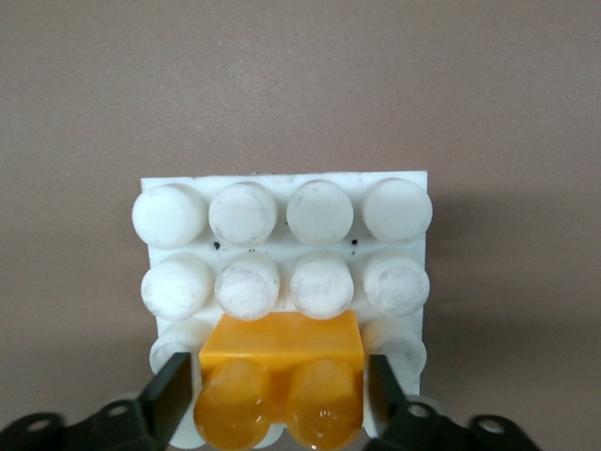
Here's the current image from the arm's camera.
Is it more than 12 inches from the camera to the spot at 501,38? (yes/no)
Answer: No.
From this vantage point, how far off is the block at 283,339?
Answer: The camera is separated from the block at 283,339 by 5.7 inches.
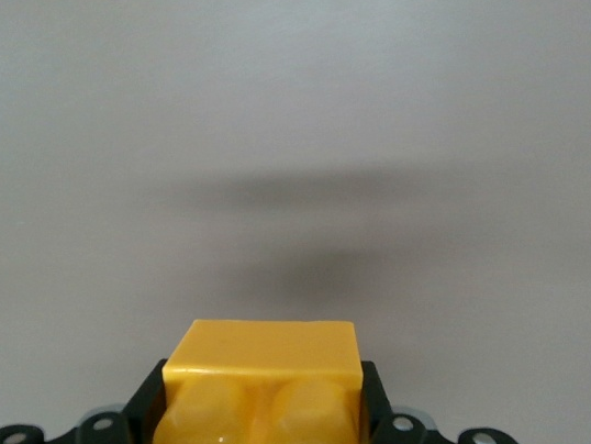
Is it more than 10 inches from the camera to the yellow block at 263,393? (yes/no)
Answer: No.
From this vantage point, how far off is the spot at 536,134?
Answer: The camera is separated from the spot at 536,134 by 13.5 inches.
